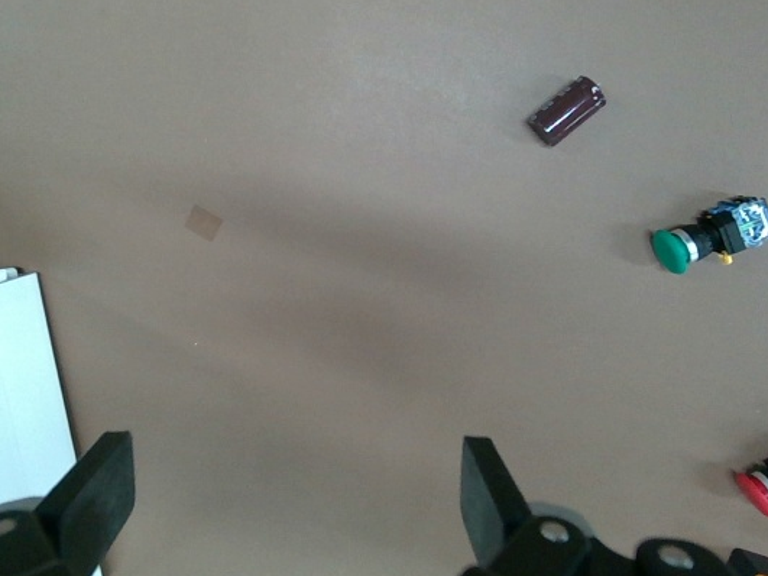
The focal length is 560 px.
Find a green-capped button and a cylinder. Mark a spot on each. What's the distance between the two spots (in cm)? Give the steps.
Green-capped button: at (709, 235), depth ~ 43.4 cm
Cylinder: at (569, 112), depth ~ 42.8 cm
Offset in the image plane ~ 14.7 cm
Depth offset = 43.4 - 42.8 = 0.6 cm
Straight-line distance = sqrt(offset in the image plane**2 + depth offset**2) = sqrt(14.7**2 + 0.6**2) = 14.7 cm
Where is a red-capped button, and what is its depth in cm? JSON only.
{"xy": [767, 488], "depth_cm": 46.4}
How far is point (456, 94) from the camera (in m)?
0.461
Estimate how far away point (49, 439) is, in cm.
52.5
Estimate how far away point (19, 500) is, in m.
0.477
